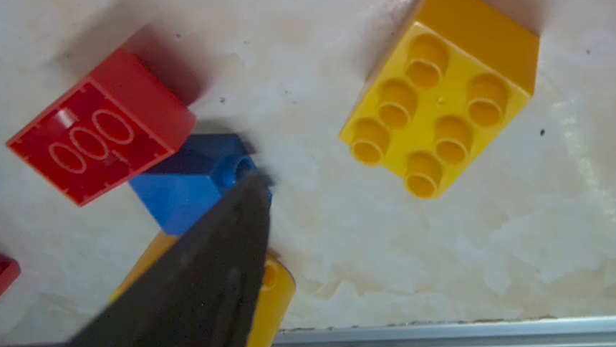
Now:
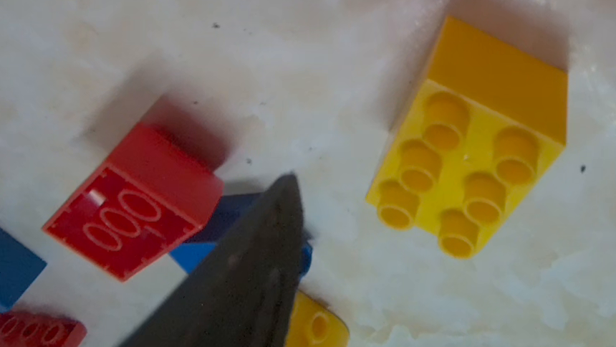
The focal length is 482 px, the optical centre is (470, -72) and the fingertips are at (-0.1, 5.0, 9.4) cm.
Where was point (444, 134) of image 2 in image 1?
[424, 72]
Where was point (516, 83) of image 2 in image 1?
[494, 36]
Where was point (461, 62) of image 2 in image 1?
[446, 10]
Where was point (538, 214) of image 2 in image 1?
[495, 173]
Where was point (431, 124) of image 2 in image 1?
[414, 62]
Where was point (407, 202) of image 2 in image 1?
[379, 138]
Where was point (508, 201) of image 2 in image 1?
[475, 143]
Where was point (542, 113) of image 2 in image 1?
[515, 67]
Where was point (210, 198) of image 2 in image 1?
[182, 130]
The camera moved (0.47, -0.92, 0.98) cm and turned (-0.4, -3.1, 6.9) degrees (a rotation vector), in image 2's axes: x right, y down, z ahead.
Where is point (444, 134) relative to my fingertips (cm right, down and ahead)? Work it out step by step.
In image 1: (424, 72)
Lens distortion: small
With the camera's turn undone = (424, 72) rotated by (0.4, 3.1, -6.9) degrees = (468, 71)
Shift in y = 71 - 134 = -63 px
Pixels from centre = 71 - (-72) = 143 px
Depth = (focal length * move down - pixels from centre * move ahead) / shift = (482 * (-0.92) - 143 * 0.98) / (-63) = (-443.44 - 140.14) / (-63) = -583.58 / (-63) = 9.3 cm
Right of the camera: about -0.5 cm
Down from the camera: about 3.7 cm
Offset = (right, down, depth) - fingertips = (-0.5, 3.7, 9.3) - (-0.1, 5.0, 9.4) = (-0.4, -1.3, -0.1) cm
Would closing now pinch that exact spot? maybe
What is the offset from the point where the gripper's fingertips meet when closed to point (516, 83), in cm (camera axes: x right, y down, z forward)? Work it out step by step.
In image 1: (494, 36)
Lens distortion: small
With the camera's turn undone = (494, 36) rotated by (0.4, 3.1, -6.9) degrees = (533, 28)
Shift in y = 28 - 83 = -55 px
Pixels from centre = 28 - (-72) = 100 px
Depth = (focal length * move down - pixels from centre * move ahead) / shift = (482 * (-0.92) - 100 * 0.98) / (-55) = (-443.44 - 98) / (-55) = -541.44 / (-55) = 9.8 cm
Right of the camera: about 0.9 cm
Down from the camera: about 3.0 cm
Offset = (right, down, depth) - fingertips = (0.9, 3.0, 9.8) - (-0.1, 5.0, 9.4) = (1.0, -2.0, 0.4) cm
Would closing now pinch that exact spot? maybe
